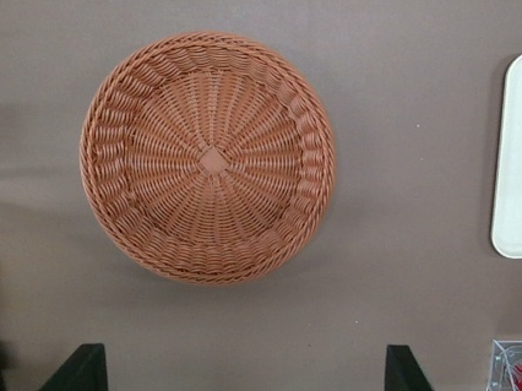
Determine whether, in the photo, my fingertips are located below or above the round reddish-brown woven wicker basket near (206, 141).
Below
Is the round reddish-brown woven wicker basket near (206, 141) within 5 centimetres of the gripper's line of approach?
No
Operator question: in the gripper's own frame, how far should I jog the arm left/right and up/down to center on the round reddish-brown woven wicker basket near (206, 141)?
8.1 centimetres left / 5.3 centimetres up
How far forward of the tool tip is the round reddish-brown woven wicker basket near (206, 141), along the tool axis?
Around 43.2 centimetres
